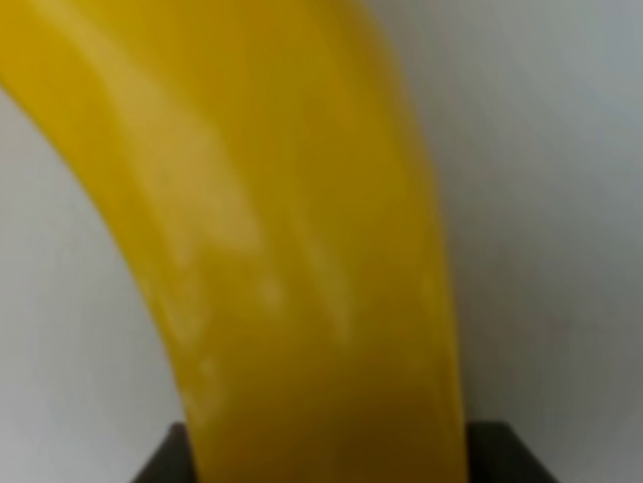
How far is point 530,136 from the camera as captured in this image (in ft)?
0.394

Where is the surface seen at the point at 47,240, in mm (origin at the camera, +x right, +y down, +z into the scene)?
(-38, 0, 128)

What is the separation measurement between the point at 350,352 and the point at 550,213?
4.3cm

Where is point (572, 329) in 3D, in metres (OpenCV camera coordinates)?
(0.034, 0.012, 0.125)

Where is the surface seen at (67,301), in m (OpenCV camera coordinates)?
(-0.036, 0.008, 0.129)

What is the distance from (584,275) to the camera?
0.123m

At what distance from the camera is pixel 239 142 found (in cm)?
8.9

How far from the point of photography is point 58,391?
13.2 cm

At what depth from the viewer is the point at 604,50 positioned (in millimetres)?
117

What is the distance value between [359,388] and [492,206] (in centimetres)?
4.0

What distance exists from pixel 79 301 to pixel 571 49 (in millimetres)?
75

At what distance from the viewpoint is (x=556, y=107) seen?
0.119 m

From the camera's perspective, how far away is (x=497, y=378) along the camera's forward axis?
127mm

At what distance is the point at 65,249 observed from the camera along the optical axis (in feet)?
0.419

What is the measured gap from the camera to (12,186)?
126 mm
